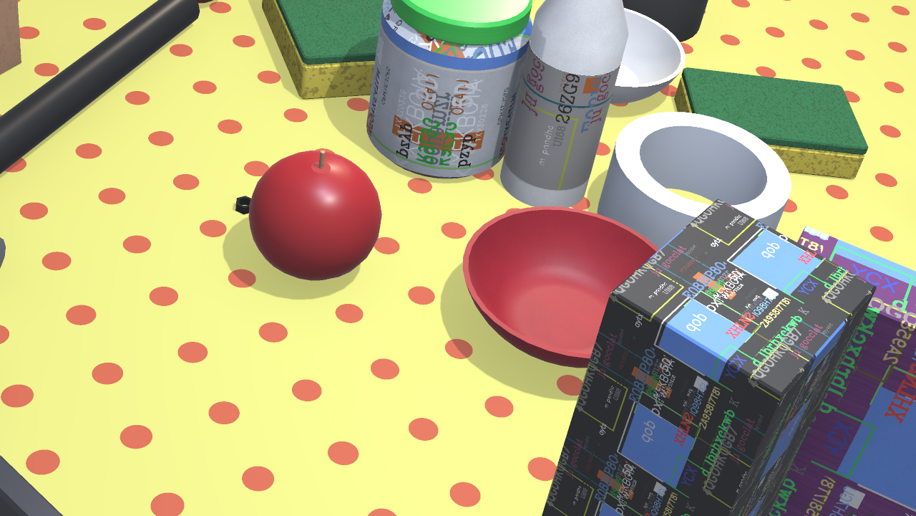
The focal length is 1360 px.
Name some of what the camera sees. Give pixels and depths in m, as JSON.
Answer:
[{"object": "sponge", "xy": [781, 117], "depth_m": 0.886}, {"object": "nut", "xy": [241, 203], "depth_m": 0.776}]

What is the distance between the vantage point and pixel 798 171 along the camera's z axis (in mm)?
885

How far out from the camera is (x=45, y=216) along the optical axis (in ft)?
2.440

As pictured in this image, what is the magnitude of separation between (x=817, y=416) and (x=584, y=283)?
0.713ft

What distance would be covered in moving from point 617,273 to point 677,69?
0.200 meters

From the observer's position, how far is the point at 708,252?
1.648ft

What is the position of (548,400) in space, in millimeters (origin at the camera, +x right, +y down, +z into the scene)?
(46, 73, 698)

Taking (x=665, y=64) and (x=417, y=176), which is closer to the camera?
(x=417, y=176)

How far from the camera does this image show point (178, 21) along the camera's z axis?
34.58 inches

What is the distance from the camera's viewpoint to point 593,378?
503 mm

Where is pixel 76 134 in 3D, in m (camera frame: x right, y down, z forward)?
(-0.225, -0.073, 0.802)

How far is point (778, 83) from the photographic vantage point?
91.8 centimetres

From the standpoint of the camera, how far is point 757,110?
888 millimetres

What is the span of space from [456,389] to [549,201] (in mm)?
166

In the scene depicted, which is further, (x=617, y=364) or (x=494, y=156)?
(x=494, y=156)

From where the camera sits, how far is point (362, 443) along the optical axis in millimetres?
657

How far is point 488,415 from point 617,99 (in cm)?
29.1

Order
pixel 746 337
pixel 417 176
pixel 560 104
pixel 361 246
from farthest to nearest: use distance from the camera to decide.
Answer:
pixel 417 176
pixel 560 104
pixel 361 246
pixel 746 337
